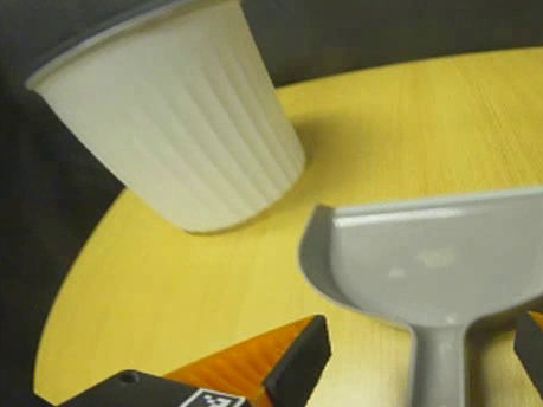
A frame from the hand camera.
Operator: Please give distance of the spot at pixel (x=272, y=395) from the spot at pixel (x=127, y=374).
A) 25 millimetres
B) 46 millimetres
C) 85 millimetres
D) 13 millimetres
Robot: B
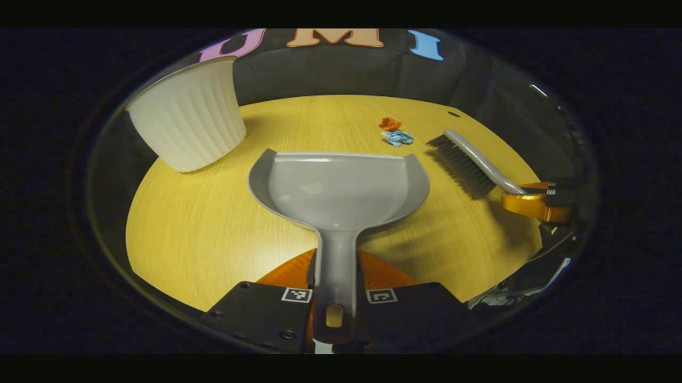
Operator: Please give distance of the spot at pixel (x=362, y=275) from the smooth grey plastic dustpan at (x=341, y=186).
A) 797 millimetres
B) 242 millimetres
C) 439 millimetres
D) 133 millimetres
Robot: D
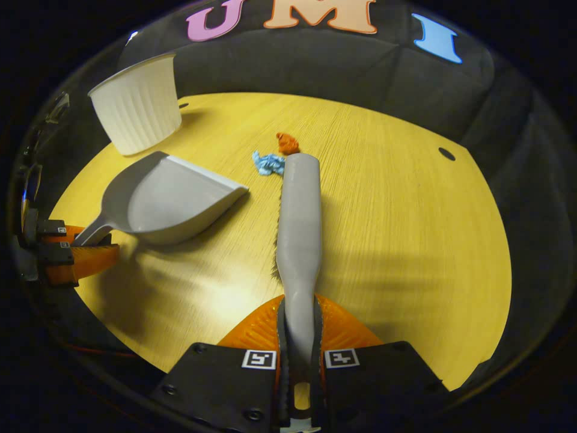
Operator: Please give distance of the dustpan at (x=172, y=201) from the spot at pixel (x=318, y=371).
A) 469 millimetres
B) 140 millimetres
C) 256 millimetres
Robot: C
